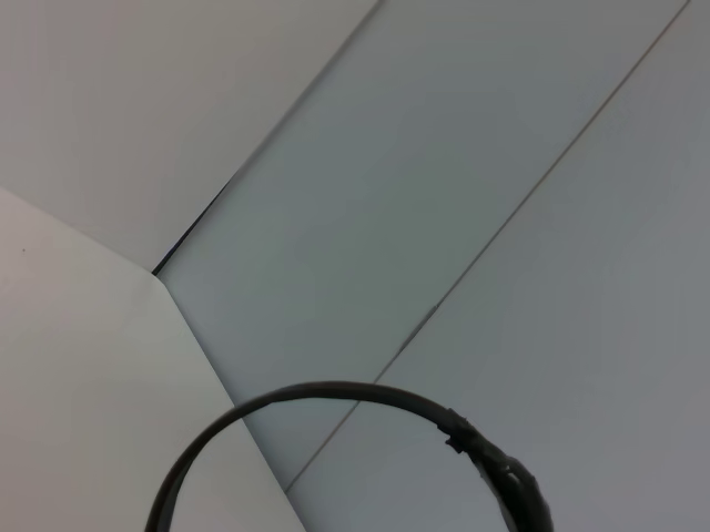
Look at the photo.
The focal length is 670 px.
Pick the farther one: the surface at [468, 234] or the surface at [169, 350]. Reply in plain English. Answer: My answer is the surface at [169, 350].
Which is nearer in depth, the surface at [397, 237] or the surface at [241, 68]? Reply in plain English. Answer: Should be the surface at [397, 237].
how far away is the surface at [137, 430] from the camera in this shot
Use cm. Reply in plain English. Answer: Estimated at 47.3 centimetres.
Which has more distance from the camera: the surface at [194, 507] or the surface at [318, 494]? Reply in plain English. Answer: My answer is the surface at [318, 494].
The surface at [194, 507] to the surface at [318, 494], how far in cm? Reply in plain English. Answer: Approximately 12.5 centimetres.
